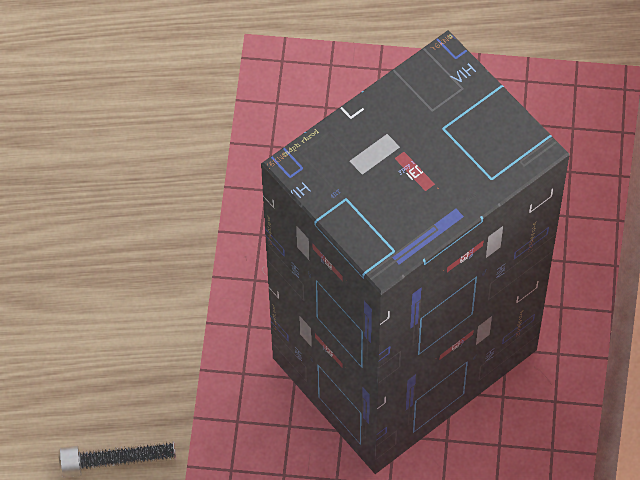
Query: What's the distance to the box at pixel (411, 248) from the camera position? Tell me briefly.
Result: The distance from the camera to the box at pixel (411, 248) is 89.2 centimetres.
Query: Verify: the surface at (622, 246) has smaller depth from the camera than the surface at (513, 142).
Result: No.
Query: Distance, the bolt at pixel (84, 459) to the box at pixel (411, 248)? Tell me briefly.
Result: From the bolt at pixel (84, 459) to the box at pixel (411, 248) it is 21.0 centimetres.
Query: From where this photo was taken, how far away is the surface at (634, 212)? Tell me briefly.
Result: The range from the camera to the surface at (634, 212) is 100.3 centimetres.
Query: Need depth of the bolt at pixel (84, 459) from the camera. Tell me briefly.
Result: The range from the camera to the bolt at pixel (84, 459) is 103.4 centimetres.
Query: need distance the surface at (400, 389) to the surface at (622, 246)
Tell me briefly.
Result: The real-world distance between the surface at (400, 389) and the surface at (622, 246) is approximately 14.7 centimetres.
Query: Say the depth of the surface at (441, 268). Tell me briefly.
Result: The range from the camera to the surface at (441, 268) is 90.7 centimetres.
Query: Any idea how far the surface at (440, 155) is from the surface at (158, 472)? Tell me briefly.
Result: The straight-line distance between the surface at (440, 155) and the surface at (158, 472) is 21.3 centimetres.
